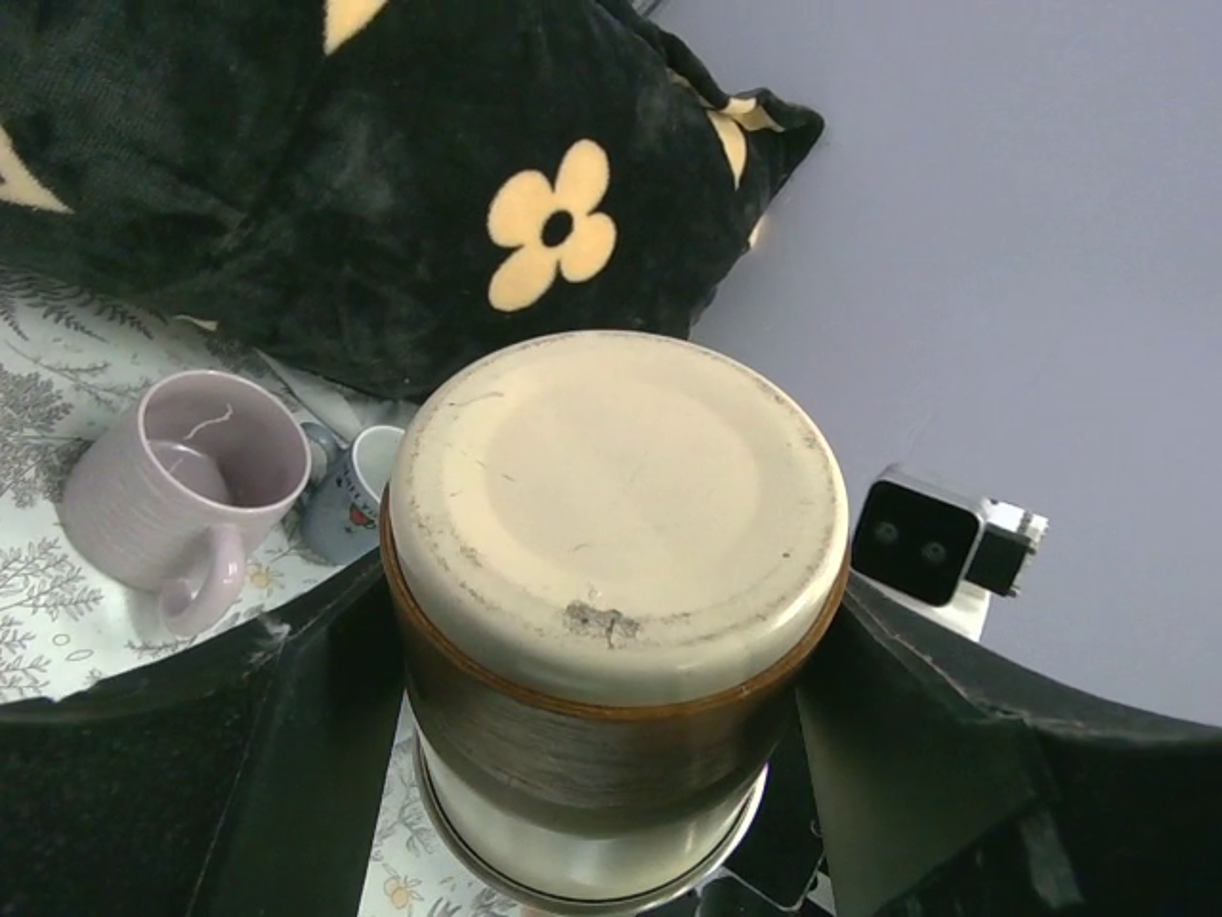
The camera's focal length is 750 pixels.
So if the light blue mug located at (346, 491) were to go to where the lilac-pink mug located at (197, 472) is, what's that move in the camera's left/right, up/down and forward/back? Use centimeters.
9.6 centimeters left / 1.2 centimeters up / 0.7 centimeters forward
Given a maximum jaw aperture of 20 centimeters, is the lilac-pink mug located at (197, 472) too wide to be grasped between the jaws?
no
